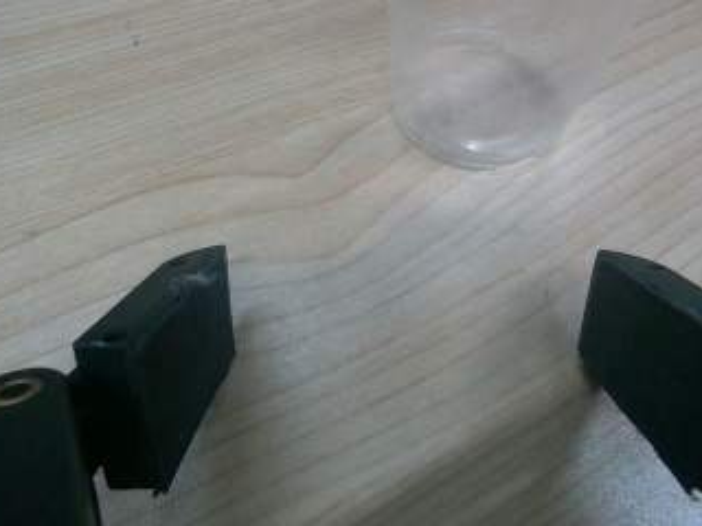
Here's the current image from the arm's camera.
Q1. Which is nearer in depth, the point at <321, 31> or the point at <137, 229>?
A1. point at <137, 229>

Q2. Which is nearer in depth, the point at <123, 49> or the point at <123, 198>?
A2. point at <123, 198>

Q3. Which is nearer in depth, the point at <141, 115> or the point at <253, 384>?
A3. point at <253, 384>

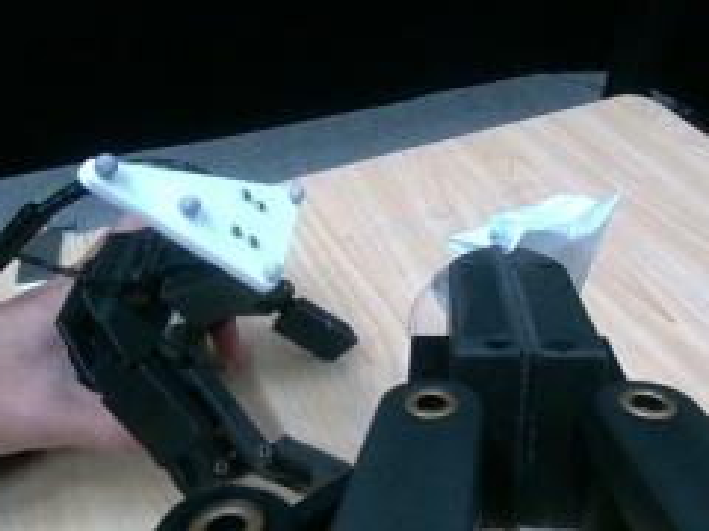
Q4. Which is nearer in depth, the point at <491, 293> or the point at <110, 426>?
A4. point at <491, 293>

Q5. Which is nearer in depth, the point at <255, 51> or the point at <612, 290>?
A5. point at <612, 290>

Q6. Which is nearer in depth, the point at <320, 134> or the point at <518, 414>?
A6. point at <518, 414>

